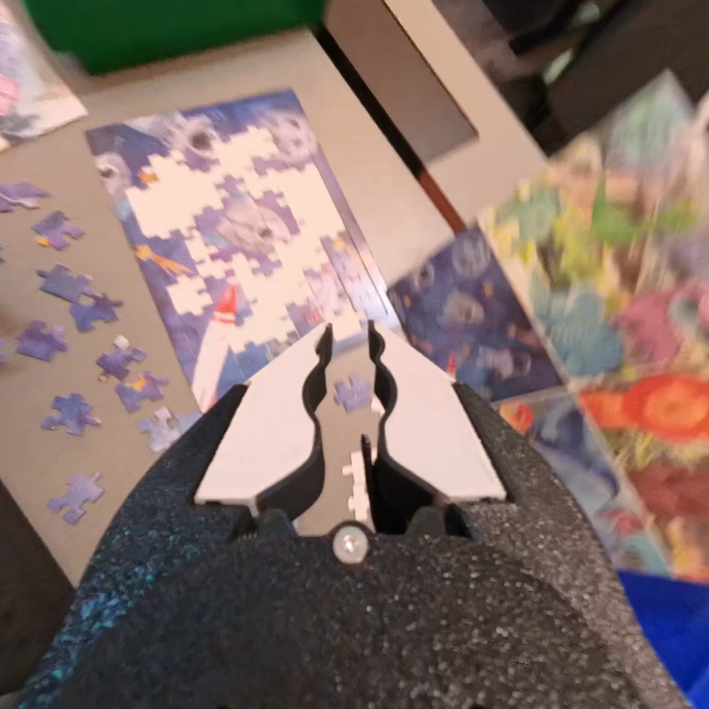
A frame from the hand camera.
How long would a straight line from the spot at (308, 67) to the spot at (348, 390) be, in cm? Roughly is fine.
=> 38 cm.
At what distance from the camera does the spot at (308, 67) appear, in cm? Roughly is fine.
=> 35 cm.
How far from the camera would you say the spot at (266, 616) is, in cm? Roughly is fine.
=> 4 cm.
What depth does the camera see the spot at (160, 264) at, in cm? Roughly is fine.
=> 28 cm.
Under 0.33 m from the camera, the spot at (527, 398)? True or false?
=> True.
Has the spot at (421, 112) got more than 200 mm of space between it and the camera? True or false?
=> True.
